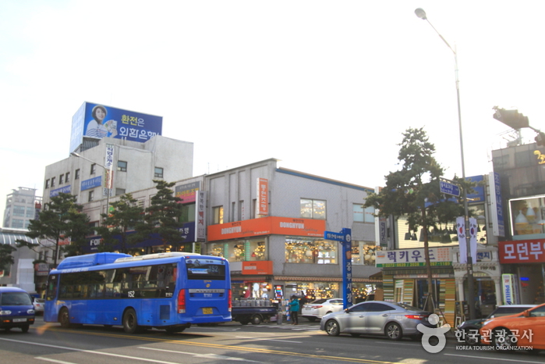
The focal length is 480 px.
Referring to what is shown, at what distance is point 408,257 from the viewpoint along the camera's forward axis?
26.2 metres

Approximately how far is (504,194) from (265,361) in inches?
677

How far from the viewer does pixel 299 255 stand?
120ft

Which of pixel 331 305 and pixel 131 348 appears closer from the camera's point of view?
pixel 131 348

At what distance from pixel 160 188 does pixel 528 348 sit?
29.9m

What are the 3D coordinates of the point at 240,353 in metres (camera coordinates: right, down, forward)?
(-0.81, 4.36, 12.33)

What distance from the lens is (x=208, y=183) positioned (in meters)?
41.1

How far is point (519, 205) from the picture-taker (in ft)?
74.9

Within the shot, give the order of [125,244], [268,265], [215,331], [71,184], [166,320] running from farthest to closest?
1. [71,184]
2. [125,244]
3. [268,265]
4. [215,331]
5. [166,320]

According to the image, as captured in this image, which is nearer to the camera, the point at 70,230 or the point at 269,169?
the point at 269,169

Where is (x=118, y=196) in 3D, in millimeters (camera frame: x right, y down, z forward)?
(-15714, 1468, 49312)

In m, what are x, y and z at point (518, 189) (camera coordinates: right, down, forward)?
(11.66, 0.35, 22.92)

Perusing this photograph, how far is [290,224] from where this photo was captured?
117 ft

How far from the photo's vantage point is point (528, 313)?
1263cm

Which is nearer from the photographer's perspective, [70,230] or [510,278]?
[510,278]

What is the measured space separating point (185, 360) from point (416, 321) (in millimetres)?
8797

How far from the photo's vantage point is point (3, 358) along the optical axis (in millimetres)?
11508

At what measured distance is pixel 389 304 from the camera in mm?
17312

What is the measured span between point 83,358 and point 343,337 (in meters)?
10.1

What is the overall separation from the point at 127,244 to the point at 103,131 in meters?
23.7

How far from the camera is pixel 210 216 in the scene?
4047 cm

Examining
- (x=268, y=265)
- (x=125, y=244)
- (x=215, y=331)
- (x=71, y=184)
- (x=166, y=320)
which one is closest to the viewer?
(x=166, y=320)

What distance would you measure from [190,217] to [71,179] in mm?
26264
